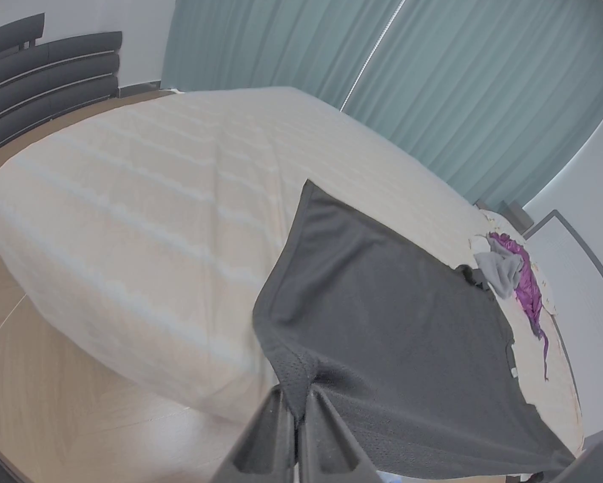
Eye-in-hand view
Looking through the camera, point (254,204) is about 0.309 meters away.
Point (354,390) appears at a camera distance of 0.151 meters.
The distance between the camera and point (321,275) comes out to 0.259 meters.
The camera is separated from point (211,307) by 0.189 meters.
In this image, the depth of point (177,340) is roughly 0.165 meters.
The distance between the camera and point (146,173) comes out to 0.264 meters.
